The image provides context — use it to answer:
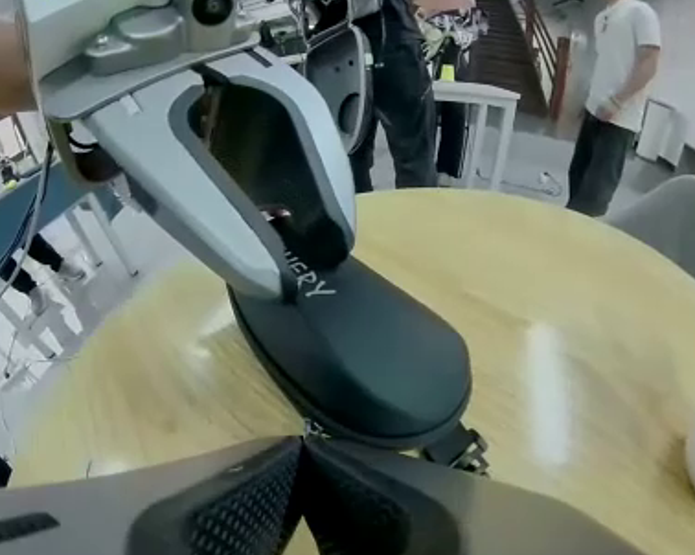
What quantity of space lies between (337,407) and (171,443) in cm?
9.5

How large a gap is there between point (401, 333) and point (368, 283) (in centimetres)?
2.5

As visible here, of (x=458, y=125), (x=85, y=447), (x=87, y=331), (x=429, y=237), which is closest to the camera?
(x=85, y=447)

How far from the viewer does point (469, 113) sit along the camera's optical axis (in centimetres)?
194.6

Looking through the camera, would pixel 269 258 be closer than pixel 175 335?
Yes

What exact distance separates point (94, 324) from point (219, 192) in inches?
67.74

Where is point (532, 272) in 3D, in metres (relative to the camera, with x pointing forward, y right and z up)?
(0.201, 0.144, 0.005)

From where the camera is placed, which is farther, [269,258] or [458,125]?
[458,125]

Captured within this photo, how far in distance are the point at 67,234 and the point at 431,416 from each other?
11.566 feet

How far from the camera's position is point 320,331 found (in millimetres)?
111

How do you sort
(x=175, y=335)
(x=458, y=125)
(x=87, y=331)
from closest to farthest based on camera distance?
1. (x=175, y=335)
2. (x=87, y=331)
3. (x=458, y=125)

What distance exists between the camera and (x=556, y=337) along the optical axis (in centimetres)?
15.3

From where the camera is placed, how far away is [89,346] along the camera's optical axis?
0.154 metres

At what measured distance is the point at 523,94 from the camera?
4197 millimetres

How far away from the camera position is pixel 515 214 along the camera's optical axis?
276mm

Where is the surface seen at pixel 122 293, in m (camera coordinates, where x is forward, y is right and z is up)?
(1.342, -1.339, -0.072)

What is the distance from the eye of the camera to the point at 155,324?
0.172m

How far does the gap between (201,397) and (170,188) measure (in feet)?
0.354

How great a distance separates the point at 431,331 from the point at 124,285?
6.241 ft

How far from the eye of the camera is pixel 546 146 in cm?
275.2

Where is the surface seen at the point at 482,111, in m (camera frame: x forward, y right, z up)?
(1.655, 0.906, 1.094)

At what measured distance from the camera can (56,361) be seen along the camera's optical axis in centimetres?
93.4
